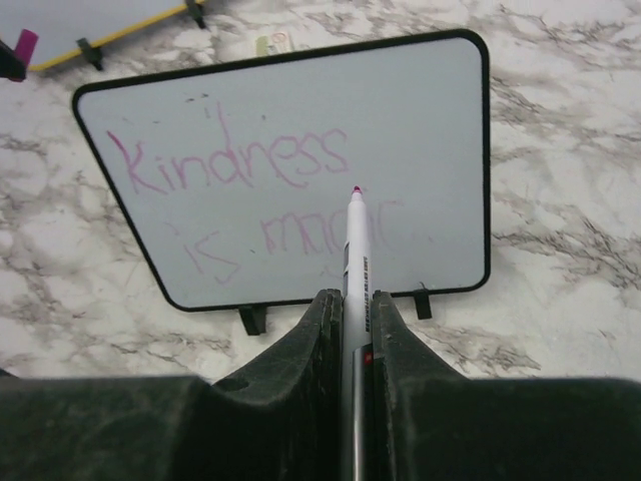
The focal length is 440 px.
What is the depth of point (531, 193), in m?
0.44
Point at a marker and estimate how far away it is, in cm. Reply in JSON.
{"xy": [356, 305], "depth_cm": 13.9}
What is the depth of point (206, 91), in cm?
30.4
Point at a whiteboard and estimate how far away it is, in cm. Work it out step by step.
Position in the image: (238, 144)
Endpoints: (115, 195), (489, 157)
Span in pixels = √((489 - 115)² + (195 - 157)²) = 376 px
True span ≈ 29.5 cm
Distance from the camera = focal length × true span / span in pixels = 440 × 29.5 / 376 = 34.5 cm
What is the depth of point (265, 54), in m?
0.52
